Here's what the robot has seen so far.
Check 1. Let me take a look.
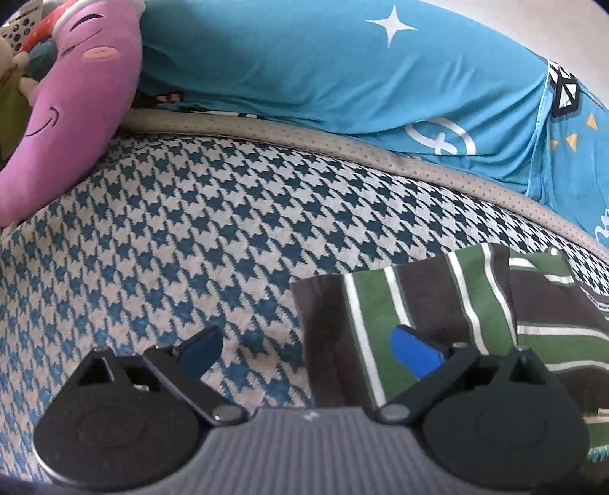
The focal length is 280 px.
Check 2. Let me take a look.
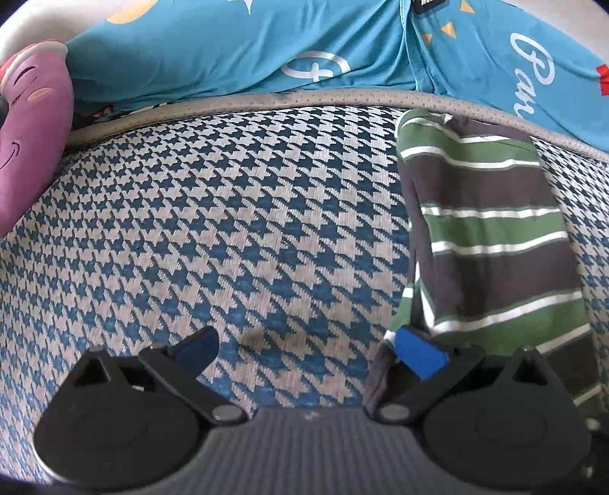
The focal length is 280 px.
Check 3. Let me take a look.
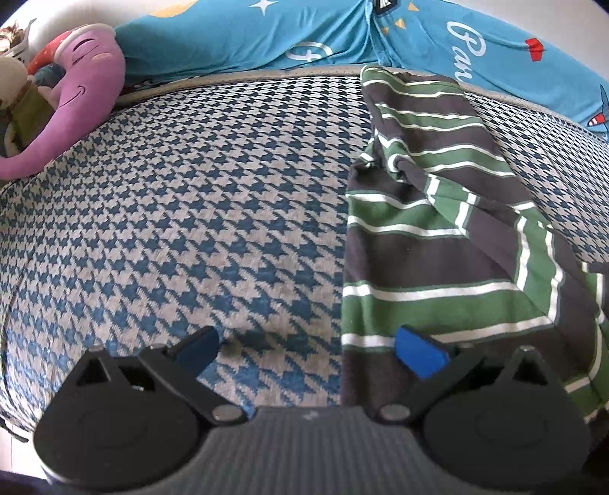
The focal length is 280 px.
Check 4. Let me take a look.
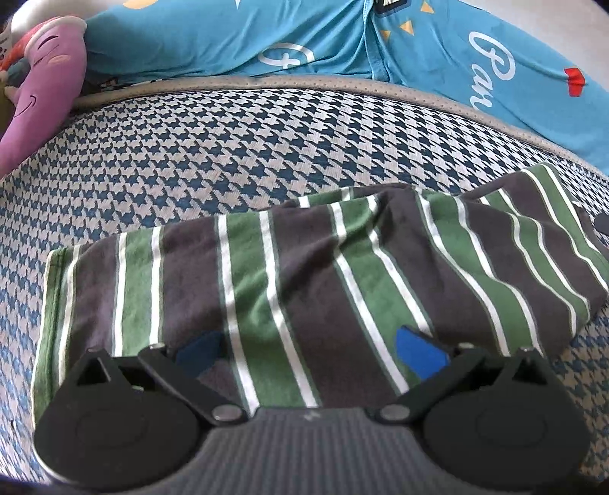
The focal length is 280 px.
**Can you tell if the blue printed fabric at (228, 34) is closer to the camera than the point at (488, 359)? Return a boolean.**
False

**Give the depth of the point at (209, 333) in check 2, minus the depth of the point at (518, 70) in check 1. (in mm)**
-58 millimetres

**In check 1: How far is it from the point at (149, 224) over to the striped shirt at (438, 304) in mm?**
About 223 millimetres

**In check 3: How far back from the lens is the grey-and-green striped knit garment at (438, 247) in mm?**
About 188 millimetres

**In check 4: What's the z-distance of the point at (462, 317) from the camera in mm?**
About 150 millimetres

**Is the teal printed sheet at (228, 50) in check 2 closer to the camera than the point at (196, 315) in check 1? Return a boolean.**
False

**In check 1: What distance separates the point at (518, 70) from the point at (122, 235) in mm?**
About 402 millimetres

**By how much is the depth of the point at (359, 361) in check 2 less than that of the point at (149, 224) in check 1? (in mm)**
49 millimetres

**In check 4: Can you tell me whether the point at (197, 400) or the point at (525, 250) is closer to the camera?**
The point at (197, 400)

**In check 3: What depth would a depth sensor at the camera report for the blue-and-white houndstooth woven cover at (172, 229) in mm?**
About 205 millimetres

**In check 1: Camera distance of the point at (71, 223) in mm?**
About 181 millimetres

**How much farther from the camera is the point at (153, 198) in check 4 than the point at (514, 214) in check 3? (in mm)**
30 millimetres

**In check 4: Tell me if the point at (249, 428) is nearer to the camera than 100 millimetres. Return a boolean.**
True

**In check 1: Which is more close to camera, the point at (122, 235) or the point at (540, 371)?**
The point at (540, 371)

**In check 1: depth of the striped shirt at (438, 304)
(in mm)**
About 177 millimetres

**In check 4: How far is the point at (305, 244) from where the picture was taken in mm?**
About 179 millimetres

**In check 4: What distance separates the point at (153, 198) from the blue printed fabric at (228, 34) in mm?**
About 274 millimetres

